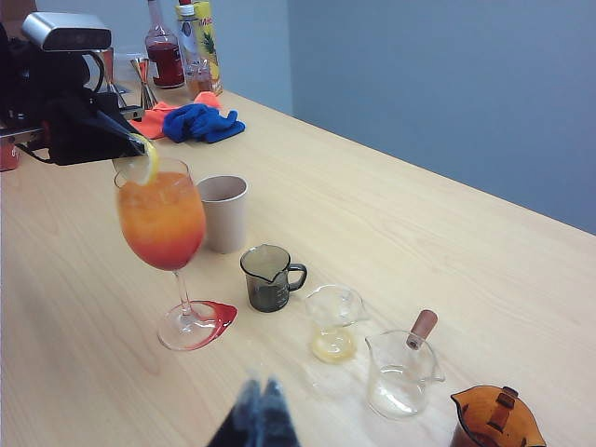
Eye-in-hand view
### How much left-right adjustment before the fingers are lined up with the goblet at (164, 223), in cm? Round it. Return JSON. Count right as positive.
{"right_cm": -12}

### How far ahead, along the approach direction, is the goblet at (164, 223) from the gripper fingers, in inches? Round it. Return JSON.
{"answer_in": 10}

